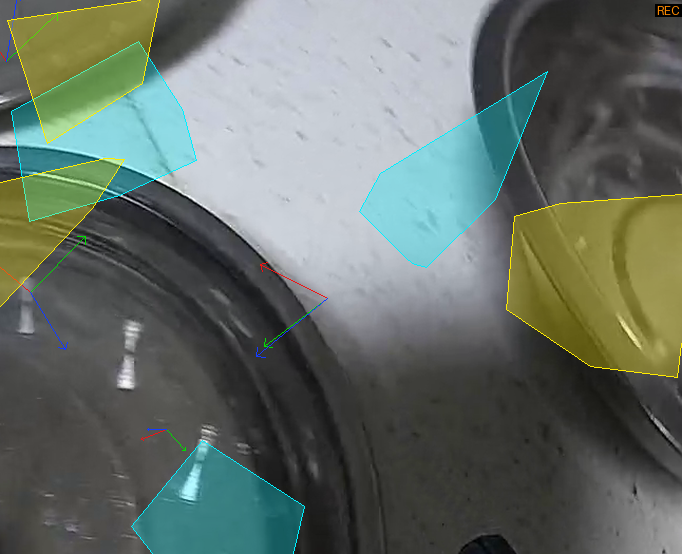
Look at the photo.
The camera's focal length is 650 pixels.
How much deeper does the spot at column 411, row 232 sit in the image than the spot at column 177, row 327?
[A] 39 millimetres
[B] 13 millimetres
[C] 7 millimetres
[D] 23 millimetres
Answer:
A
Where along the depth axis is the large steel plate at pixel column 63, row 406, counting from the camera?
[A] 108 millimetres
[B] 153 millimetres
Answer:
B
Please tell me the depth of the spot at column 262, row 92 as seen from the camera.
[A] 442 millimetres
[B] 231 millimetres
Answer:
B
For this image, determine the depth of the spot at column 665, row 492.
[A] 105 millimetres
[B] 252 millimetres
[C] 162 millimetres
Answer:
C
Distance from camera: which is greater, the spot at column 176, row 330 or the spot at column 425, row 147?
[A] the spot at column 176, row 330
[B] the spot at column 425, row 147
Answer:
B
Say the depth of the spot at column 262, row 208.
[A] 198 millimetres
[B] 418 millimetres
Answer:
A
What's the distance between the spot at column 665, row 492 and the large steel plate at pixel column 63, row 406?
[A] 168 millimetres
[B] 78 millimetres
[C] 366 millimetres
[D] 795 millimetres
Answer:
A
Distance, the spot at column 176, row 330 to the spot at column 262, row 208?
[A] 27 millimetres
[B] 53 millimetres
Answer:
B
